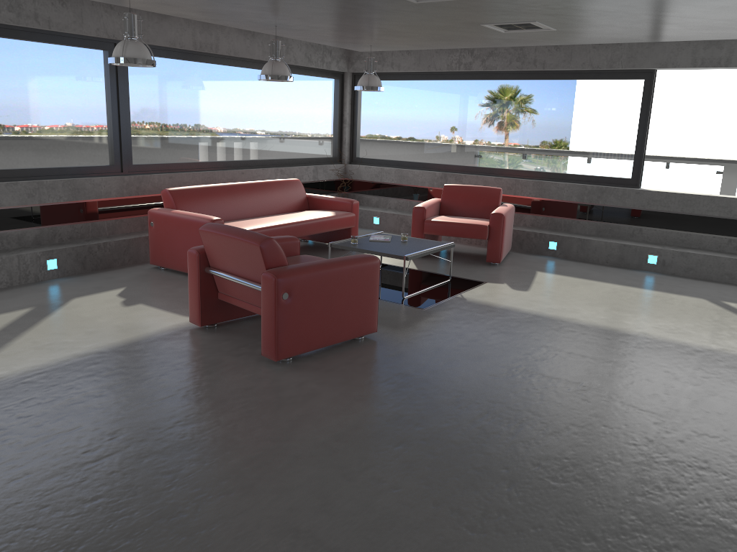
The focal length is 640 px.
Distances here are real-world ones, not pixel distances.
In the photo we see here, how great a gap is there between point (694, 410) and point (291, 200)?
18.9ft

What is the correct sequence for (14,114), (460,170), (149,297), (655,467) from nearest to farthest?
(655,467) < (149,297) < (14,114) < (460,170)

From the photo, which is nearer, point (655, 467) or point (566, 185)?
point (655, 467)

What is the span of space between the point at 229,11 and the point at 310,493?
472 centimetres

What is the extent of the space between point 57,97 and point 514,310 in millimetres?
5202

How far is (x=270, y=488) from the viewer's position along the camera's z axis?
2988 millimetres

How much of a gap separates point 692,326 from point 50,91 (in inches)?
265

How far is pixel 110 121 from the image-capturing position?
23.8 feet

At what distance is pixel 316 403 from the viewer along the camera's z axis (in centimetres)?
390

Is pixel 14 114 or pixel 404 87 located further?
pixel 404 87

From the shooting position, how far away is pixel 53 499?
283 cm

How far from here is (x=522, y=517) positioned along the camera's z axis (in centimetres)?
284

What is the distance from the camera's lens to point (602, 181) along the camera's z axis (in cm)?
862

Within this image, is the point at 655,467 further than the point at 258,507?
Yes

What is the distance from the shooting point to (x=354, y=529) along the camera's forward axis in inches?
107

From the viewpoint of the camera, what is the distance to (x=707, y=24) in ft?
18.5

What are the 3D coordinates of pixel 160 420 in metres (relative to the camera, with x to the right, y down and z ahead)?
(-1.18, 0.82, 3.61)

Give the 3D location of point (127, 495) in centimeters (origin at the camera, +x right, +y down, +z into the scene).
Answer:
(-109, 99, 289)

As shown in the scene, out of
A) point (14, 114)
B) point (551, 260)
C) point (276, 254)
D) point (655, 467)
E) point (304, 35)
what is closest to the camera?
point (655, 467)

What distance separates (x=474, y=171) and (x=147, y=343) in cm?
621

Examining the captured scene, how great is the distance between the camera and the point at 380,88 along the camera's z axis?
8.26 m

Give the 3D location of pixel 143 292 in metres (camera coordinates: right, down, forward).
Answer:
(-2.17, 0.16, 6.17)

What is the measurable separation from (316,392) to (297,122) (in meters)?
6.65
